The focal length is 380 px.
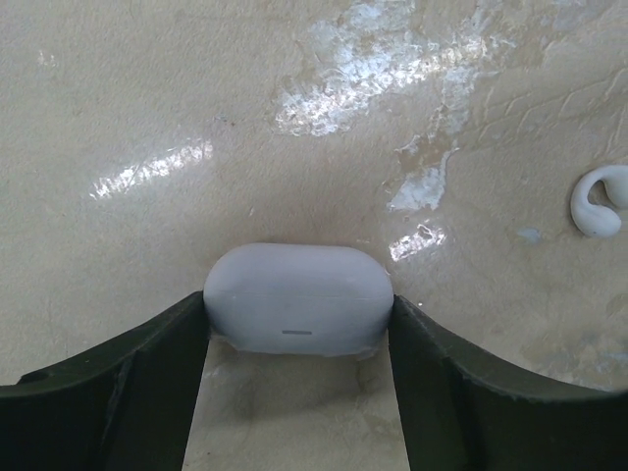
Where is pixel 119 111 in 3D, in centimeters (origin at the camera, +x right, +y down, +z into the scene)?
(-7.3, -4.6, 13.8)

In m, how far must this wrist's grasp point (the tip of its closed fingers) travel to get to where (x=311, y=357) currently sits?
0.026

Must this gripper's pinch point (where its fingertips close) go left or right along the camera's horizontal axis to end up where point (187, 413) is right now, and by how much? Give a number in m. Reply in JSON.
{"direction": "left", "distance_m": 0.032}

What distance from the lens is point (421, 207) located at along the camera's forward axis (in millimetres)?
147

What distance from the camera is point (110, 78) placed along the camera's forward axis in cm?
13.6

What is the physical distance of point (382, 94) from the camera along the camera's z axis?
13.9 cm

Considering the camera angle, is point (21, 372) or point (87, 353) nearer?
point (87, 353)

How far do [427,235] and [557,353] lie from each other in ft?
0.253

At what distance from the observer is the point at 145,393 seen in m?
0.086

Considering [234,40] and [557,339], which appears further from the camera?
[557,339]

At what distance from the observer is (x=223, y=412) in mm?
160

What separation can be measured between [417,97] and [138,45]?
4.01 inches

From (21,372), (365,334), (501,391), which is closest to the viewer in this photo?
(501,391)

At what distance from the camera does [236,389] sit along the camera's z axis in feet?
0.519

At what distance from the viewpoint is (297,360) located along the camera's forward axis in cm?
15.7

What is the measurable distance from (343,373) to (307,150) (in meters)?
0.091

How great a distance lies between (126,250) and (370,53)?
11.8 centimetres

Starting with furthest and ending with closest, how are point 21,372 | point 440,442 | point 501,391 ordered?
point 21,372, point 440,442, point 501,391

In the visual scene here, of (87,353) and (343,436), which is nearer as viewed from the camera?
(87,353)

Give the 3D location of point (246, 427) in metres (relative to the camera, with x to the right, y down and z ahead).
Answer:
(-0.031, 0.080, 0.161)

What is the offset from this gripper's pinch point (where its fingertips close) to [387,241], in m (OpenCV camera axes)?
(0.034, -0.023, 0.001)

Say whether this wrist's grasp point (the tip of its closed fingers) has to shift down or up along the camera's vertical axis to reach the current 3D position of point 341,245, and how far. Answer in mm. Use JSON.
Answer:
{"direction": "up", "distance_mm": 22}

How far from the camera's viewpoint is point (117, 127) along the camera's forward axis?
139mm

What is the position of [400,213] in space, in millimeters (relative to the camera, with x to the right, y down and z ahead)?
(31, -10, 147)

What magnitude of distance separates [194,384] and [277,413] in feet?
0.175

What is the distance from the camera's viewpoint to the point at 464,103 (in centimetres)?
14.0

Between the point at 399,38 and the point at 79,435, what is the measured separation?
5.69 inches
